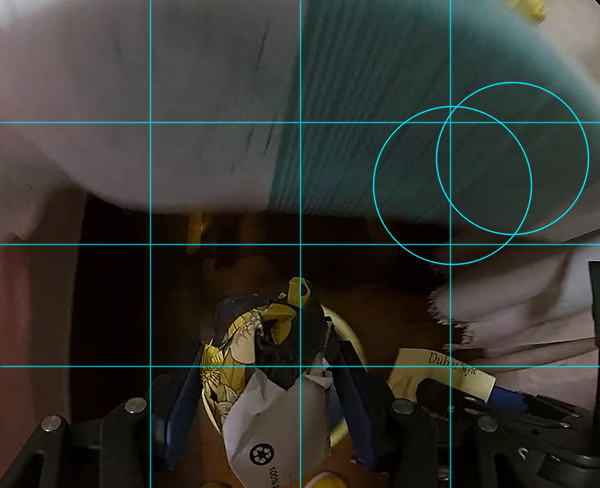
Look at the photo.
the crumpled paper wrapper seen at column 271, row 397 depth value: 0.089 meters
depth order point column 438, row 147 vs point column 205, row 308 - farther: point column 205, row 308
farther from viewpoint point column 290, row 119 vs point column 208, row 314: point column 208, row 314
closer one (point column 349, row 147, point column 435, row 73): point column 435, row 73
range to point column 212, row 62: 0.083 meters
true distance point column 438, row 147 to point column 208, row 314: 0.611 meters
